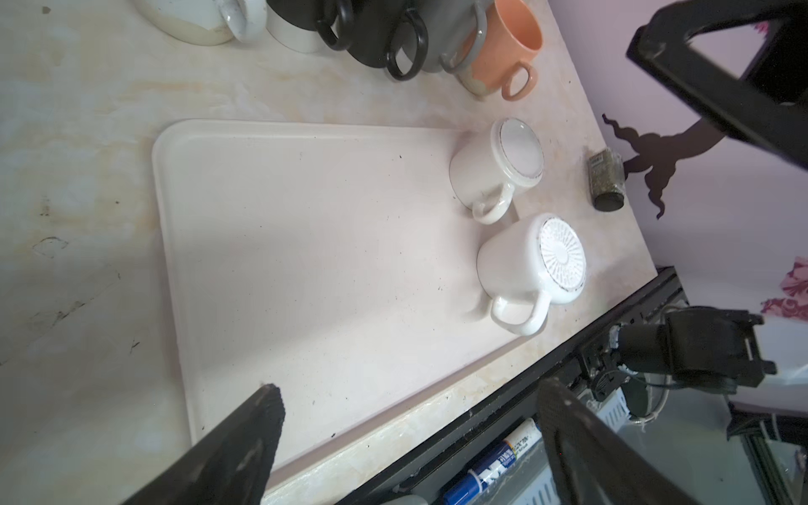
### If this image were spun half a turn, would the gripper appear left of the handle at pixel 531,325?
No.

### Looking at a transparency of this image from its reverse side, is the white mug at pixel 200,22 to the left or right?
Right.

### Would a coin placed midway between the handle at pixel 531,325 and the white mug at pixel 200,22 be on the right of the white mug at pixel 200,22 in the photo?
Yes.

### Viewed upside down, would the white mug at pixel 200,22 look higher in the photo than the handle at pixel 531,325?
No.

